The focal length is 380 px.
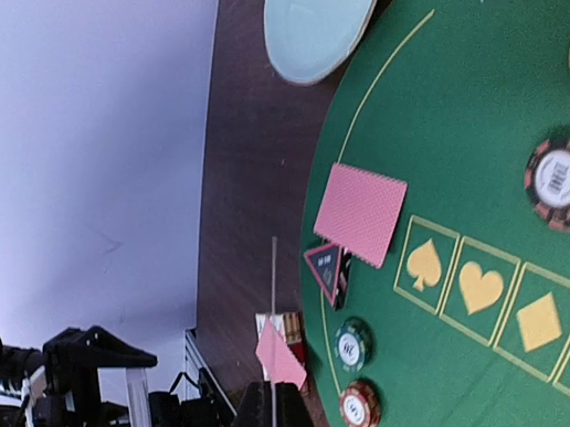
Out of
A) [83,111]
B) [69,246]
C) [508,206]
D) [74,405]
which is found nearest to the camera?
[508,206]

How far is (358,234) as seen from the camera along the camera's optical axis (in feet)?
0.94

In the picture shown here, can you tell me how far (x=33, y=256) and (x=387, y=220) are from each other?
2.074 feet

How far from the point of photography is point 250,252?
1.596 feet

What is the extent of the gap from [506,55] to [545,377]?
0.18m

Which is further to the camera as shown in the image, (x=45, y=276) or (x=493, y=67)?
(x=45, y=276)

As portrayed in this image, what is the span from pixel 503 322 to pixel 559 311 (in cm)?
3.7

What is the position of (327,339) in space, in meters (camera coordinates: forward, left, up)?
(0.339, -0.041, -0.118)

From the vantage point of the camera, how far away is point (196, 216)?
2.341 ft

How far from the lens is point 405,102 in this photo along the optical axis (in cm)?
25.0

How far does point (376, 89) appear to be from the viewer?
0.903 feet

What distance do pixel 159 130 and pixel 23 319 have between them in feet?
1.53

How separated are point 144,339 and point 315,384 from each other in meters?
0.50

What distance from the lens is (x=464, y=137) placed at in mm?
211

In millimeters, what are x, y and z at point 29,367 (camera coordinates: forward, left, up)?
(274, 238, -149)

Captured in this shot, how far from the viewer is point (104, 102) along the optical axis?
582 millimetres

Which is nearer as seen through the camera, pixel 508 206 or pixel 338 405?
pixel 508 206

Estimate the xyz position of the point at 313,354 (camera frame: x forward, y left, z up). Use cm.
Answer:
(35.9, -2.9, -14.2)

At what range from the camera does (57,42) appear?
0.51 metres

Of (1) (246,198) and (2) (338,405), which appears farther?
(1) (246,198)

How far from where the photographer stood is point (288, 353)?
1.189 feet

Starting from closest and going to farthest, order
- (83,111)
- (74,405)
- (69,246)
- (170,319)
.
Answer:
(74,405)
(83,111)
(69,246)
(170,319)

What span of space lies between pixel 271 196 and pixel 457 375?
0.28 m
